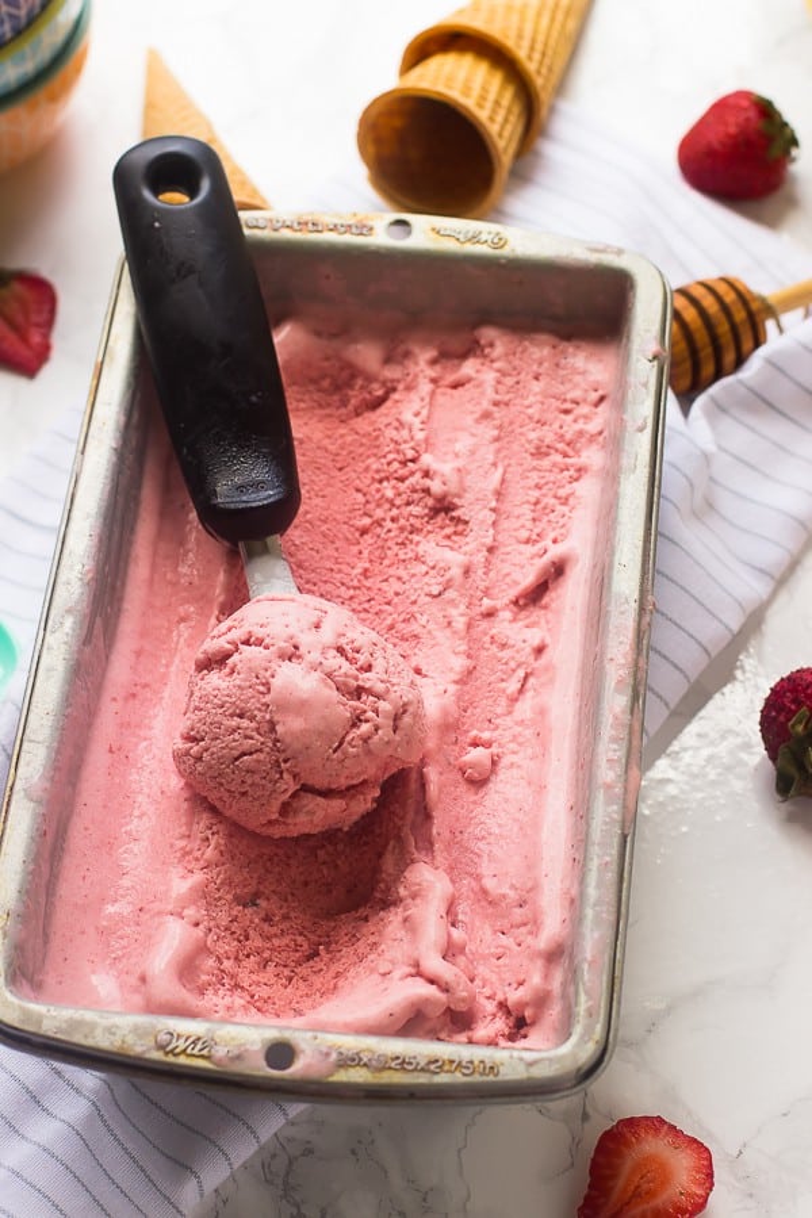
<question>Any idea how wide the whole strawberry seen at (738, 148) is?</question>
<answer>2.9 cm</answer>
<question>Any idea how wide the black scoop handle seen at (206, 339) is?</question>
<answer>2.8 cm</answer>
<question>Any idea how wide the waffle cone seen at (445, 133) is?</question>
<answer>4.9 cm</answer>
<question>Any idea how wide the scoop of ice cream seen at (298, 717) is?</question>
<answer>5.4 cm</answer>
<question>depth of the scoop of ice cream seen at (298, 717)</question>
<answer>49.3 cm</answer>
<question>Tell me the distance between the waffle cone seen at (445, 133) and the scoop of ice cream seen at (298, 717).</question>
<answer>20.9 cm</answer>
